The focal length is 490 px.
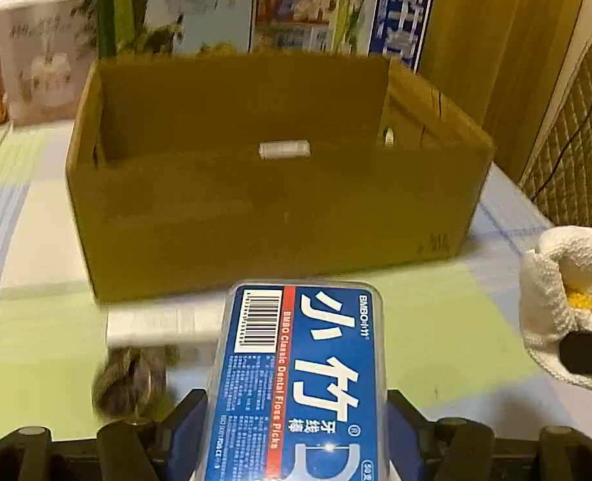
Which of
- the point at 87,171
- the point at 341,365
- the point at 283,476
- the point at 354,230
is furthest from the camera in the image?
the point at 354,230

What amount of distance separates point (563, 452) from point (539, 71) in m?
1.115

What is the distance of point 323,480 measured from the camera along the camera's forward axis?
4.51 inches

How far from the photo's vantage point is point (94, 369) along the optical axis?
32.8cm

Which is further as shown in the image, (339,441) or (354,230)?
(354,230)

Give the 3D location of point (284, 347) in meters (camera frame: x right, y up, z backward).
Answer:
(-0.004, -0.033, -0.147)

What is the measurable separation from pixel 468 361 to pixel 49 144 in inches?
21.48

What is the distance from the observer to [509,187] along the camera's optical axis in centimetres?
59.1

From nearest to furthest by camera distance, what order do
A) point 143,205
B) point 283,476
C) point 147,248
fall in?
point 283,476 < point 143,205 < point 147,248

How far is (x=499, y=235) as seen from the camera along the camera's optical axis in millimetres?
510

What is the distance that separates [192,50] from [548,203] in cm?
82.0

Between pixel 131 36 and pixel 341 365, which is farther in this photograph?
pixel 131 36

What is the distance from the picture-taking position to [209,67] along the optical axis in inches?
19.02

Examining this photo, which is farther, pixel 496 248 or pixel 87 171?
pixel 496 248

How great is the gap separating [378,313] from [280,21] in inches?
24.01

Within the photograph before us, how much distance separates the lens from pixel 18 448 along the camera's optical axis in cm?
7.9

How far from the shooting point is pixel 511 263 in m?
0.473

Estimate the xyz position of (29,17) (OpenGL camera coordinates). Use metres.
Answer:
(-0.331, 0.288, -0.495)

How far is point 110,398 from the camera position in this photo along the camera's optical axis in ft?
0.877

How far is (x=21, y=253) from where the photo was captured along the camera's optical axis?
411 mm

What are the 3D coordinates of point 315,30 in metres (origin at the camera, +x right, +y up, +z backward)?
(0.028, 0.315, -0.678)

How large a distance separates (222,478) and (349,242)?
0.301m

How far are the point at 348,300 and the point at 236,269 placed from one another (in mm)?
236
